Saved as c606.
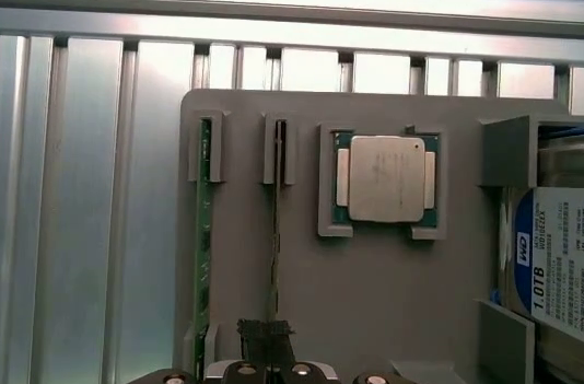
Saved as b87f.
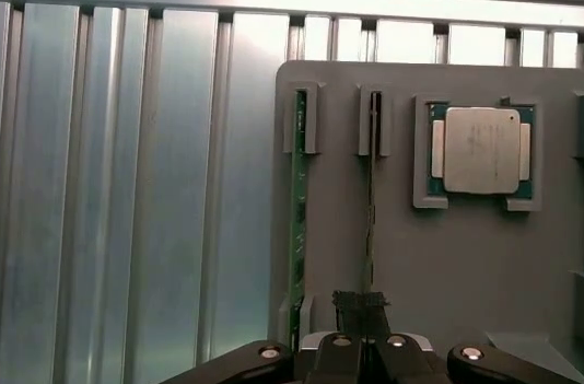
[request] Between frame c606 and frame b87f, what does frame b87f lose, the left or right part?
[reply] Right.
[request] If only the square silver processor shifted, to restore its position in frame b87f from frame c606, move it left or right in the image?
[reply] Right.
